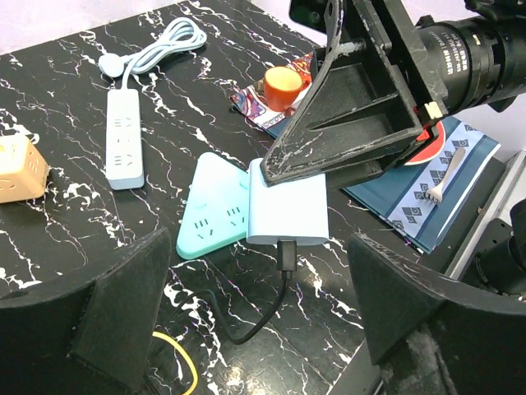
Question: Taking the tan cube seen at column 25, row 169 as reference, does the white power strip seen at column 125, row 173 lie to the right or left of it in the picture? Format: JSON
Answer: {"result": "right"}

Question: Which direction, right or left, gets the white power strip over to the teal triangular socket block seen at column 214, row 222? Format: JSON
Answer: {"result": "right"}

